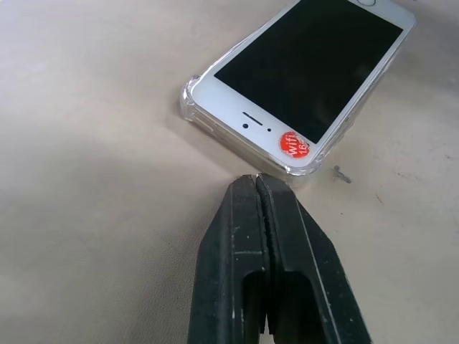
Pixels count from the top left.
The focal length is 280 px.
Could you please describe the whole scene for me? A white smartphone in a clear case lies face up on a plain, pale surface, with its screen dark and a red sticker on its front. The dark jaws of a gripper reach in from the bottom of the view, pointing towards the phone. A small dark scrap or mark can be seen on the surface beside the phone.
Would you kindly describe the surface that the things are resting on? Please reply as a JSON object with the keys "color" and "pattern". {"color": "light beige-grey", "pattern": "mostly plain"}
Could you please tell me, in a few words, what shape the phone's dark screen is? A rectangle
